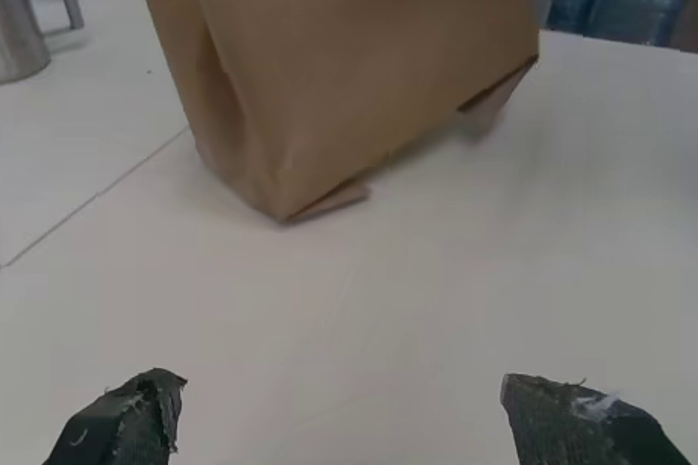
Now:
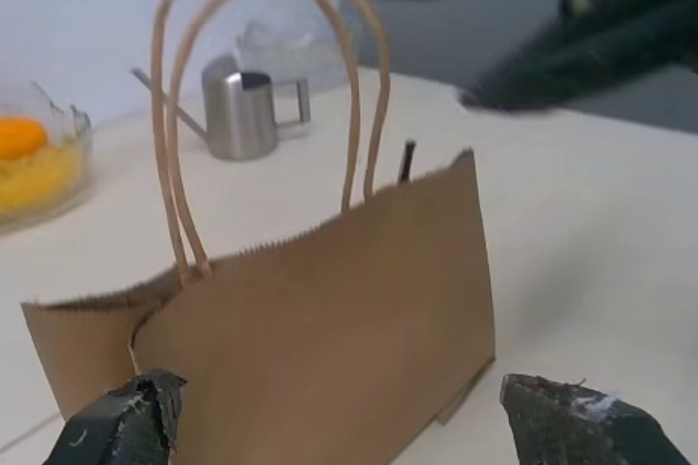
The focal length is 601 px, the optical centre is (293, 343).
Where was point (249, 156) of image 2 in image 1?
[13, 76]
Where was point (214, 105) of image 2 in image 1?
out of view
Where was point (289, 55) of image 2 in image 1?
out of view
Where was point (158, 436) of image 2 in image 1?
on the gripper
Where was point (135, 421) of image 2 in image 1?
on the gripper
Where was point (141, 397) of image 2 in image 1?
on the gripper
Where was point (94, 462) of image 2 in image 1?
on the gripper
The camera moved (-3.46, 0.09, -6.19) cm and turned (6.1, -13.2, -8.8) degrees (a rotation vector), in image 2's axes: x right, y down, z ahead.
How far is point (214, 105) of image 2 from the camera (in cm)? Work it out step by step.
In image 1: out of view, so can't triangulate
Depth by eye ≈ 58.4 cm
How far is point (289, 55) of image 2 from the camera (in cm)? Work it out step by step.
In image 1: out of view, so can't triangulate
Depth by eye ≈ 71.9 cm
